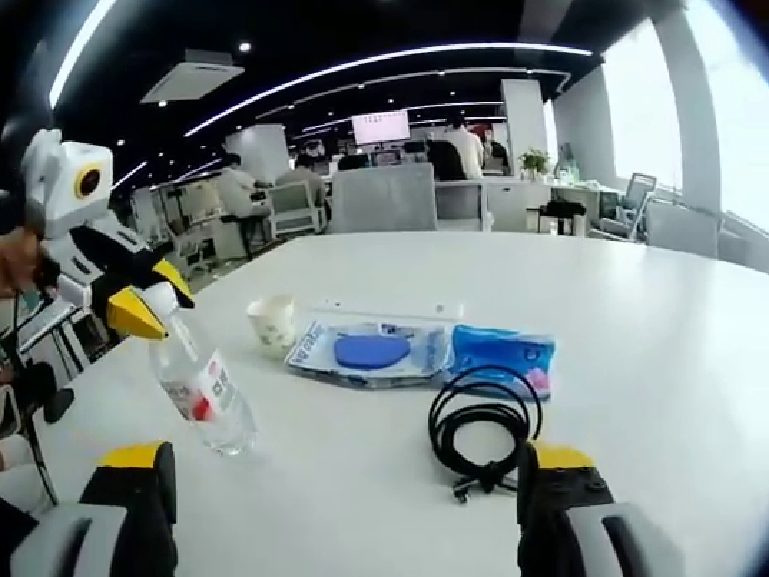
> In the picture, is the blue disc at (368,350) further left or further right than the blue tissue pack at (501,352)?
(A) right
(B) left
B
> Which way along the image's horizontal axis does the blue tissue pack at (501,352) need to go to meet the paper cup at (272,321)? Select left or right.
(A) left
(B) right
A
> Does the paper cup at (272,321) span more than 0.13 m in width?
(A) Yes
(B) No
B
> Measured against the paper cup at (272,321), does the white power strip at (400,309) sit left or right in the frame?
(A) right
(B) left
A
